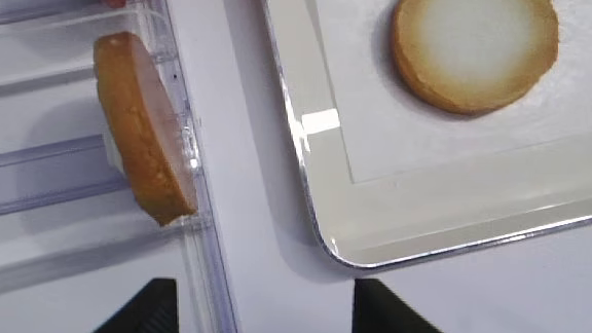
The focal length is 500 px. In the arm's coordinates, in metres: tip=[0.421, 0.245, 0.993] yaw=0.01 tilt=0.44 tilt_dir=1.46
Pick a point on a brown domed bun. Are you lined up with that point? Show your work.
Brown domed bun: pixel (145, 145)
Spot straight below the gripper: (246, 262)
Gap right in the image ≈ -0.043 m
Gap up in the image ≈ 0.055 m
Image right, in the arm's axes = (cos(yaw), sin(yaw)) = (cos(0.01), sin(0.01)) = (1.000, 0.010)
Image up, in the arm's axes = (-sin(yaw), cos(yaw)) = (-0.010, 1.000)
Move = gap right × image right + gap up × image up = -0.043 × (1.000, 0.010) + 0.055 × (-0.010, 1.000) = (-0.044, 0.055) m
Goal = tip + move = (0.421, 0.245) + (-0.044, 0.055) = (0.377, 0.300) m
Distance to move = √((-0.044)² + 0.055²) = 0.070 m
Lined up (within 0.02 m)? 0.070 ≥ 0.02, so no
